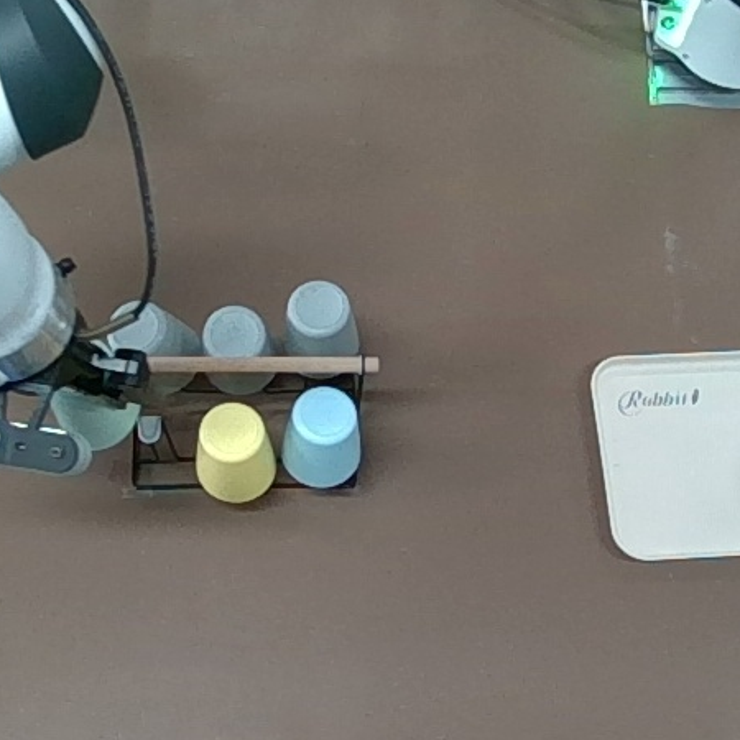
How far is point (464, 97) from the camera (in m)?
1.260
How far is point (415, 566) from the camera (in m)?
1.080
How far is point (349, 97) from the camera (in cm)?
125.0
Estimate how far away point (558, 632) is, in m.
1.057
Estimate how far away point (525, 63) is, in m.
1.278
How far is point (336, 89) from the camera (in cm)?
125.5
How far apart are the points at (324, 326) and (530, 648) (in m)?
0.376
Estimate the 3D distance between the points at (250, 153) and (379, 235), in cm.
17.8
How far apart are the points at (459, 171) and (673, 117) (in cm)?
25.8
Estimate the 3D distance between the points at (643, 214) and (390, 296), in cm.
30.5
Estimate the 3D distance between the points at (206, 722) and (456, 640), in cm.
25.7
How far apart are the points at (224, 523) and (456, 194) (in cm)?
46.3
